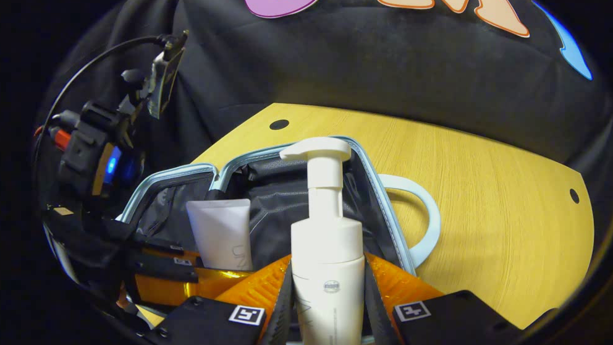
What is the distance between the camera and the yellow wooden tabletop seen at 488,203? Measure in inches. Close to 9.2 inches.
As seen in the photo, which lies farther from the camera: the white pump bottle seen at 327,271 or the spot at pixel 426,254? The spot at pixel 426,254 is further.
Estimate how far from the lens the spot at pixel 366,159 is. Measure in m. About 0.281 metres.
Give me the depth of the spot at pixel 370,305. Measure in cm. The depth is 7.5 centimetres.
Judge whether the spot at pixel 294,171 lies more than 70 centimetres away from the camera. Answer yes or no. No
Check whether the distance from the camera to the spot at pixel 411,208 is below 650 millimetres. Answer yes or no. Yes
